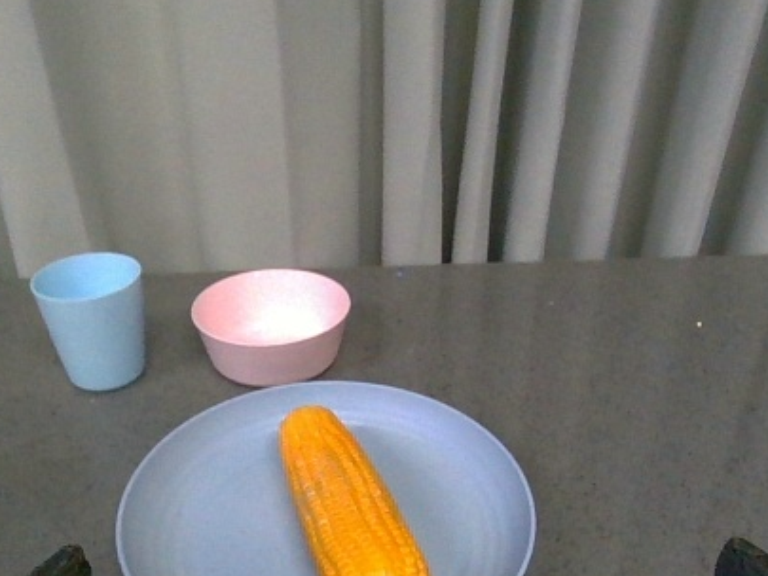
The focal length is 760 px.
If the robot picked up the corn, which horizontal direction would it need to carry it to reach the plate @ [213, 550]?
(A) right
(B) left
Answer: B
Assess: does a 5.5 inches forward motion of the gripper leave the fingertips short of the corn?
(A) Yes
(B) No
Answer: A
